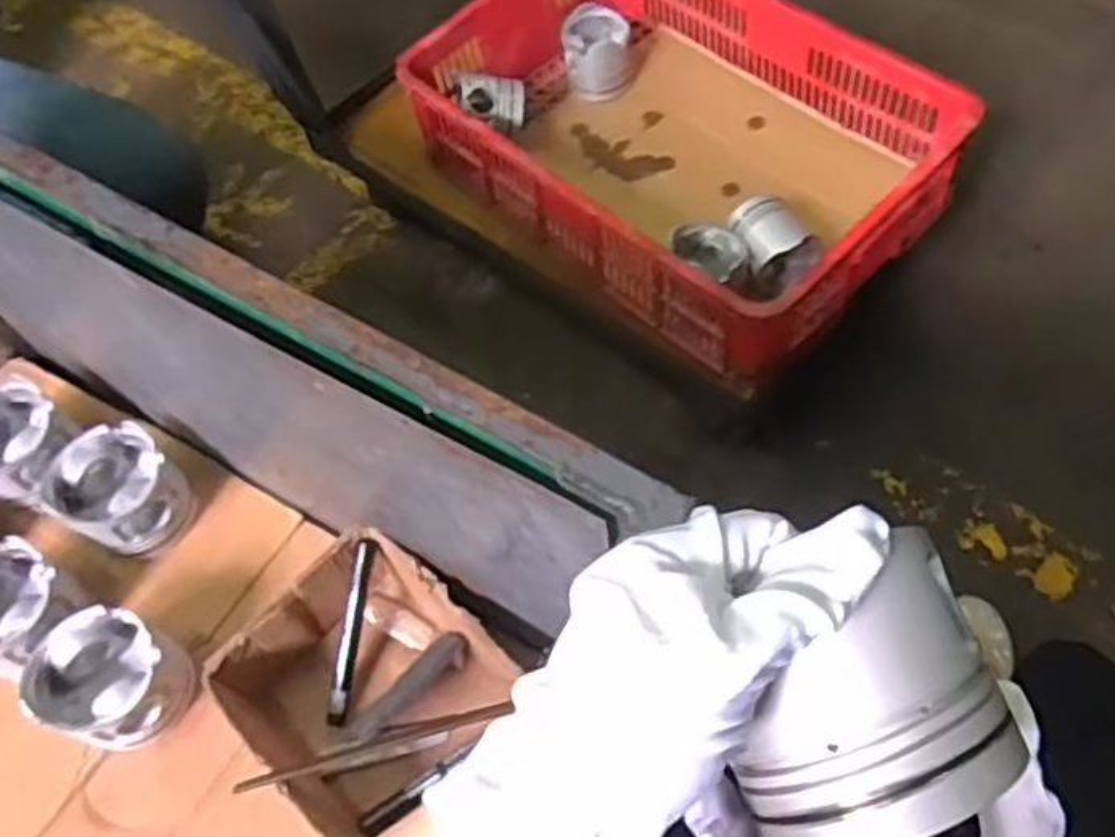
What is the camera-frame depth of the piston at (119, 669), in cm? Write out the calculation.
Edge pixels: (43, 637), (171, 725)
Real size parallel to the image plane ≈ 12.1 cm
Apparent size = √((171 - 43)² + (725 - 637)²) = 155 px
Focal length ≈ 960 px
Distance from the camera = focal length × real size / apparent size = 960 × 12.1 / 155 = 74.9 cm
